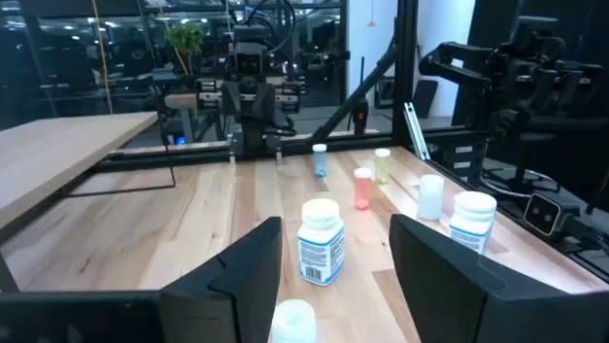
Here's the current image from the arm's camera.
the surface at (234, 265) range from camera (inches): 3
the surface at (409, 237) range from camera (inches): 3
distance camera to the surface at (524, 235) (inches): 16
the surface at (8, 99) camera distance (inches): 138
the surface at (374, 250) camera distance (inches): 15
